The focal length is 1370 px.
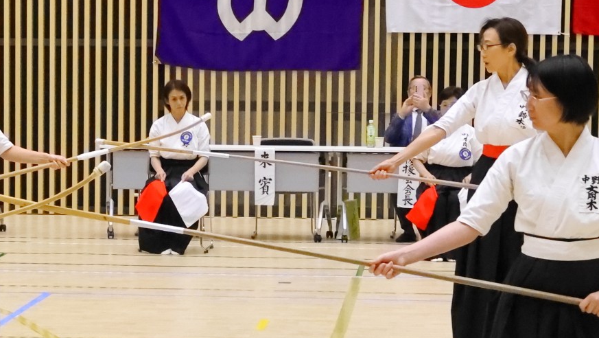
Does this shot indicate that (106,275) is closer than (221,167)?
Yes

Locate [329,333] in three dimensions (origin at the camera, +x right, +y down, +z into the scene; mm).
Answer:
(169, 952, 7945)

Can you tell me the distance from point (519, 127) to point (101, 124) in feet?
29.6

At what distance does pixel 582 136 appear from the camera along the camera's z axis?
4.12 metres

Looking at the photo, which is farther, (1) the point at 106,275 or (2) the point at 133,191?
(2) the point at 133,191

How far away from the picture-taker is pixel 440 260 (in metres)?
11.6

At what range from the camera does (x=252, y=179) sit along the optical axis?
507 inches

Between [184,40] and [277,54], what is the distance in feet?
3.27

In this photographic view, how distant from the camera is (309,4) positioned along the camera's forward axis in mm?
14330

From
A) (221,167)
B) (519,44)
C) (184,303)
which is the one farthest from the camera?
(221,167)

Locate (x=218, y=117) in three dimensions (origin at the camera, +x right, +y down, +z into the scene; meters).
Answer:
(-0.88, -0.57, 14.89)

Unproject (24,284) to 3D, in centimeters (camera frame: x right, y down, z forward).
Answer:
(-198, 83, 972)

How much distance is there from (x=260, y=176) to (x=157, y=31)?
2.59 m

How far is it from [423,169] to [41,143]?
4.78 meters

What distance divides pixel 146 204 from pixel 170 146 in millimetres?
578

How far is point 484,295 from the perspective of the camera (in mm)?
6857

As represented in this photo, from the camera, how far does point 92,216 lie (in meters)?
5.19

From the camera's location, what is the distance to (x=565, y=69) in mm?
4071

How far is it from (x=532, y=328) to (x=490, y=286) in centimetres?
26

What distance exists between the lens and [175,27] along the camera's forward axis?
1443 cm

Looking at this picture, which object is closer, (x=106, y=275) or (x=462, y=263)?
(x=462, y=263)

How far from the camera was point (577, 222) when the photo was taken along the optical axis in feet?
13.2

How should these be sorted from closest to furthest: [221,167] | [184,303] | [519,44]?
[519,44]
[184,303]
[221,167]
